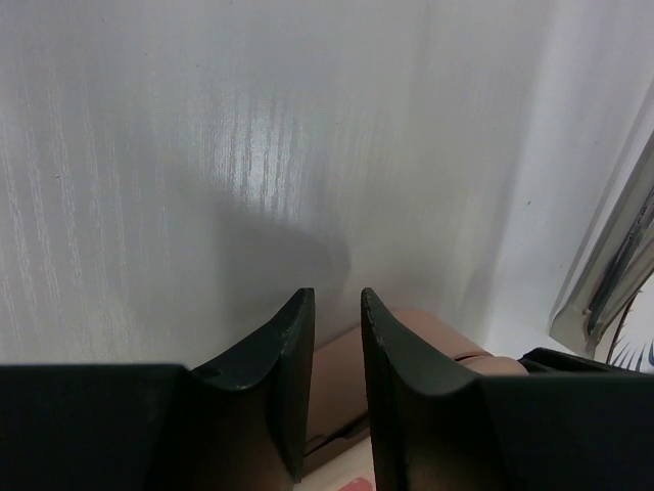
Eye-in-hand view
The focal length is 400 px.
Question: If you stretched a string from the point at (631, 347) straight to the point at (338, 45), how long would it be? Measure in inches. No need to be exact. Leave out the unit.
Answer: 15

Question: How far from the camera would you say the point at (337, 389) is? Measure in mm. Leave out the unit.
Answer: 142

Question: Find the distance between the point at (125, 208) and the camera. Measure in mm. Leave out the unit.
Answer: 113

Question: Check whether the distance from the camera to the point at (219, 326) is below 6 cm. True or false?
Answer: false

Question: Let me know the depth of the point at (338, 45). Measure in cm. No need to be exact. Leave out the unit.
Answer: 13

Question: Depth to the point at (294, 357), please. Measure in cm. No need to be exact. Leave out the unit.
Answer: 9

